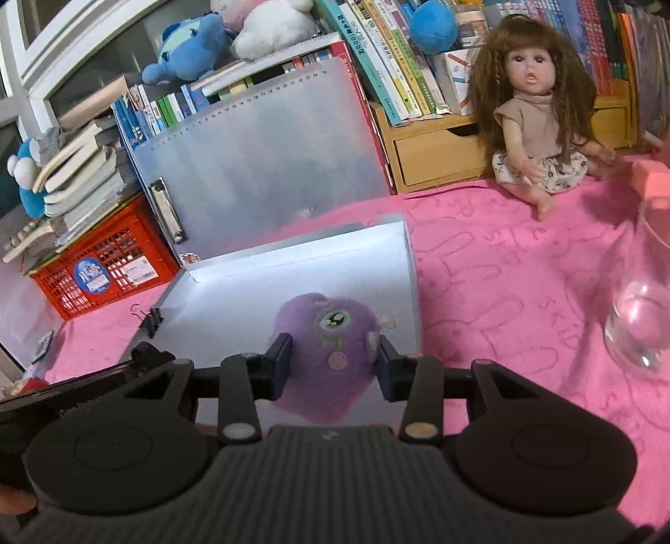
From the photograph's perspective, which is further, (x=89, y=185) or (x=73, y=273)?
(x=73, y=273)

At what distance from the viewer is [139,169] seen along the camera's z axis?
15.00 inches

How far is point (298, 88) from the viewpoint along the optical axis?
0.356 meters

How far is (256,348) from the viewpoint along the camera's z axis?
275 millimetres

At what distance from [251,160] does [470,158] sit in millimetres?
312

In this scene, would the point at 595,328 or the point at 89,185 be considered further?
the point at 89,185

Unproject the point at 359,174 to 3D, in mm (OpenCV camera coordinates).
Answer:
(37, -125, 409)

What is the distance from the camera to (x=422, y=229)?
0.348 meters

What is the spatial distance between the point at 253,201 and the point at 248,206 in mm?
10

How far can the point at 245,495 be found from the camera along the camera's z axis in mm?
38

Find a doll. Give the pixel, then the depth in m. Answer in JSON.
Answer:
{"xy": [540, 112], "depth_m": 0.290}

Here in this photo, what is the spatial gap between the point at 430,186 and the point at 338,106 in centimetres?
17.4

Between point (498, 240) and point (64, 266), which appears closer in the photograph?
point (498, 240)

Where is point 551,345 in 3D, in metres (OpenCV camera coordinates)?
(0.160, 0.057, 0.181)

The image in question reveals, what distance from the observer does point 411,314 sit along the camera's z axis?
0.250 metres

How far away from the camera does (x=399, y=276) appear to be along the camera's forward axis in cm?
29.1

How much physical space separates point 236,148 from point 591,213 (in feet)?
1.503

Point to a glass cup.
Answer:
(640, 317)

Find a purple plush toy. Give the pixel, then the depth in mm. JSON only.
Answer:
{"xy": [329, 334], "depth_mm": 132}

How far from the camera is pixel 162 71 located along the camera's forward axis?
0.360 metres
